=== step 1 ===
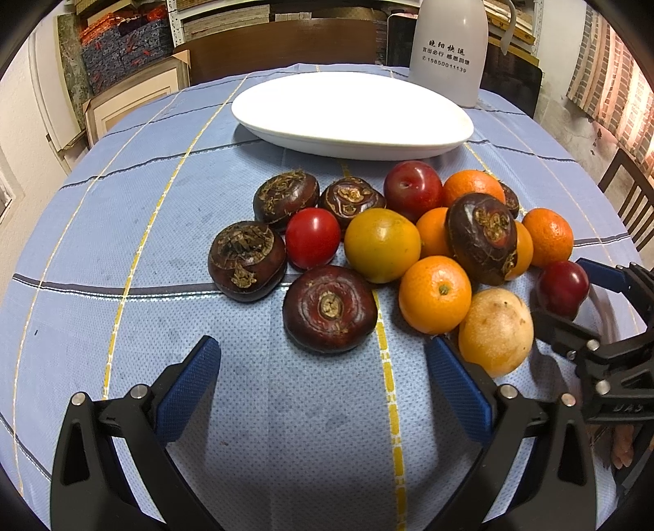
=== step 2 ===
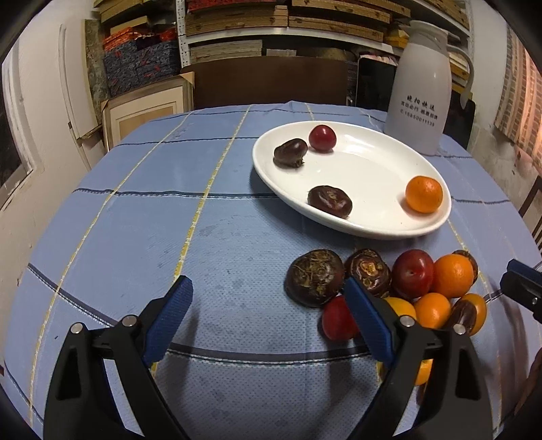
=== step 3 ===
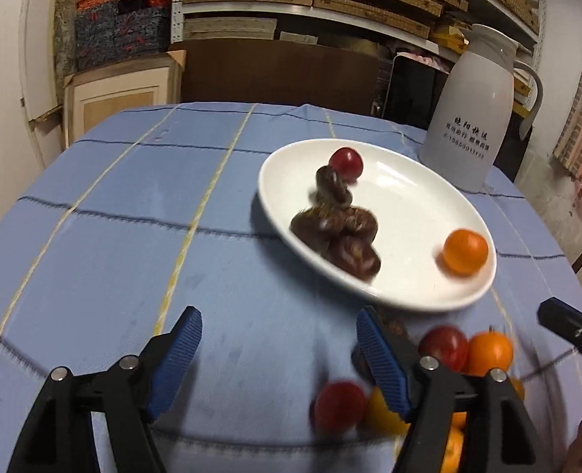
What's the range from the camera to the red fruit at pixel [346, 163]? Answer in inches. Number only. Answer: 11.0
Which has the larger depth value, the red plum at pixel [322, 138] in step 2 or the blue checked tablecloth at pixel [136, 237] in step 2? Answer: red plum
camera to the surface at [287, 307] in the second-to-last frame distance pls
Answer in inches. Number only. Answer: 5.6
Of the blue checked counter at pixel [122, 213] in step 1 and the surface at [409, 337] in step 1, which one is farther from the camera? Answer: blue checked counter at pixel [122, 213] in step 1
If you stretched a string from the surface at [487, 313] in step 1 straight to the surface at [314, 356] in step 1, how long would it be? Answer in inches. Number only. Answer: 3.2
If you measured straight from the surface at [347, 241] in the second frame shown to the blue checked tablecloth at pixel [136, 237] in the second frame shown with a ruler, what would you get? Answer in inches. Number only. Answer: 8.4
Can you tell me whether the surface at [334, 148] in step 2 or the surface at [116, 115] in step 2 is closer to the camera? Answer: surface at [334, 148] in step 2
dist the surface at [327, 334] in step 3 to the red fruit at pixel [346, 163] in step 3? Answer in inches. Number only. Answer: 7.5
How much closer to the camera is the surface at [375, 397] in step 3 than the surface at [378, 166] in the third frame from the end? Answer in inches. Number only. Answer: 2.9
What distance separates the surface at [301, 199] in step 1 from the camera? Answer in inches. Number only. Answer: 5.4
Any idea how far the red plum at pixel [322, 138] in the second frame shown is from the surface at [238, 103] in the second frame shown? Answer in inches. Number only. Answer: 35.5
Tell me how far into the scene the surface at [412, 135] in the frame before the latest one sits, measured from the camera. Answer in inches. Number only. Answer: 12.6
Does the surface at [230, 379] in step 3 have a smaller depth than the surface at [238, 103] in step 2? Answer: yes
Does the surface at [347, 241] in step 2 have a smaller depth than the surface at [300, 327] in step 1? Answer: no
